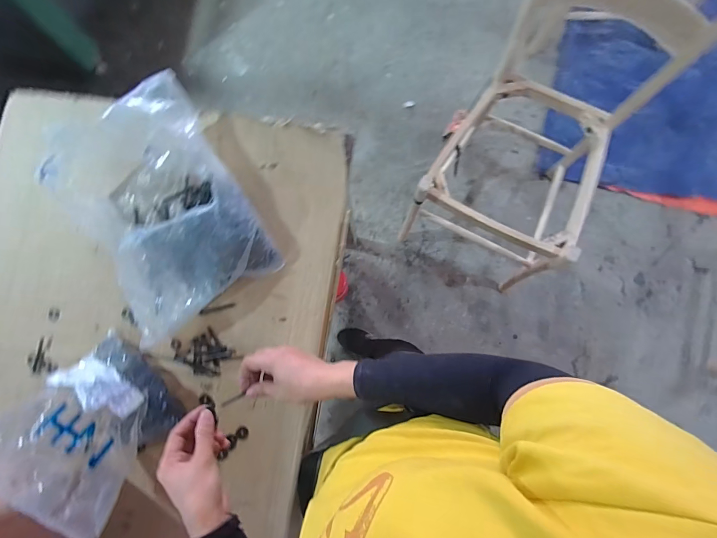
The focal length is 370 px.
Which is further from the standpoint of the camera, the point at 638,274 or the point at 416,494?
the point at 638,274

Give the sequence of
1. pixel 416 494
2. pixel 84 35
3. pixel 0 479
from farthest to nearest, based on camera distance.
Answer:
pixel 84 35 > pixel 0 479 > pixel 416 494

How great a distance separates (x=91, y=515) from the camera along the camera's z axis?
1.535 feet

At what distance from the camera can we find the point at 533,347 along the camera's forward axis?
4.466ft

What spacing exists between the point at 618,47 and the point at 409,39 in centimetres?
82.1

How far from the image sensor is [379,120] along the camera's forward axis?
1.574 m

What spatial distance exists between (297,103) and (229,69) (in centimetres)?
37.8

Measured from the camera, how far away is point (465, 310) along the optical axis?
55.43 inches

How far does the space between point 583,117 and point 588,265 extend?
57.4cm

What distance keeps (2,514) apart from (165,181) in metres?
0.525

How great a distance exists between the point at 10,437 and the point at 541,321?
4.826 ft

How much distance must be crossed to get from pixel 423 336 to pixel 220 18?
5.184ft

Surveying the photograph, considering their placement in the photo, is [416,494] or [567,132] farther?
[567,132]

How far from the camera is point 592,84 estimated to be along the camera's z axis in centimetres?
162.3

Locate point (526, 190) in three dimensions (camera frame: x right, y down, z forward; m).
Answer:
(0.656, -0.302, 1.487)

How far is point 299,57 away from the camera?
1.618 meters

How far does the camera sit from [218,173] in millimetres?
612

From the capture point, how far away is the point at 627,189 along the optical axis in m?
1.443

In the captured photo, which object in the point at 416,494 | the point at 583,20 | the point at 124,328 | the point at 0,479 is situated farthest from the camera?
the point at 583,20

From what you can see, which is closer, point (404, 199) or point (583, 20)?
point (404, 199)

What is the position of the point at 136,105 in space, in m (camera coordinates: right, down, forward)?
(-0.336, -0.246, 0.552)

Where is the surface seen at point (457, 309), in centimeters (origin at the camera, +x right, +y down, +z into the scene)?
(37.7, 15.9, 141.5)

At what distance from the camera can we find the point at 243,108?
153.0 cm
